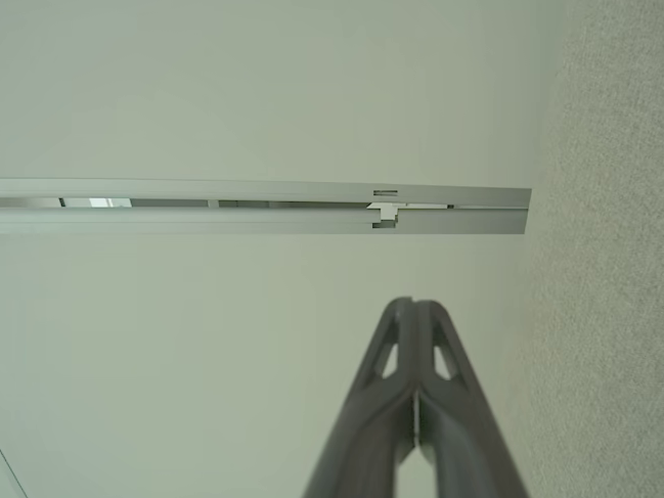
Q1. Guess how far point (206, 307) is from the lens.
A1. roughly 0.749 meters

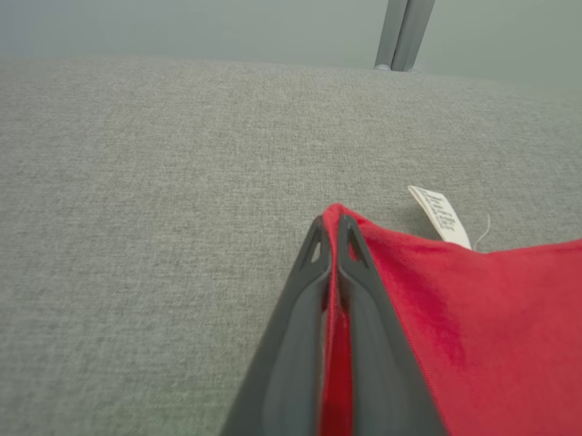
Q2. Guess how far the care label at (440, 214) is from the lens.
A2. roughly 0.126 meters

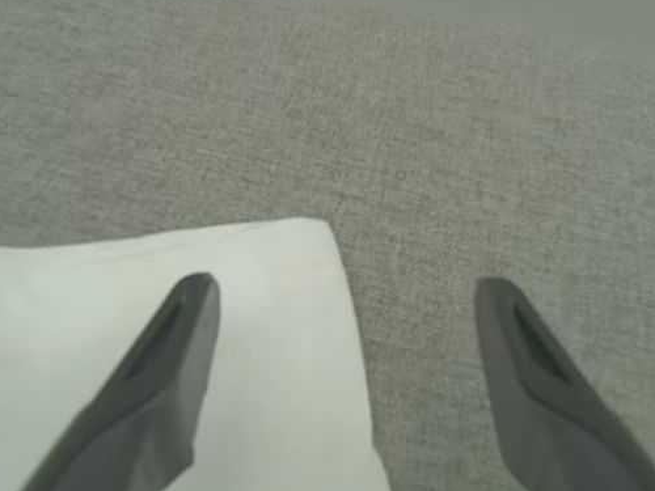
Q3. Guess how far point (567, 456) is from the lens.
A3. roughly 0.075 meters

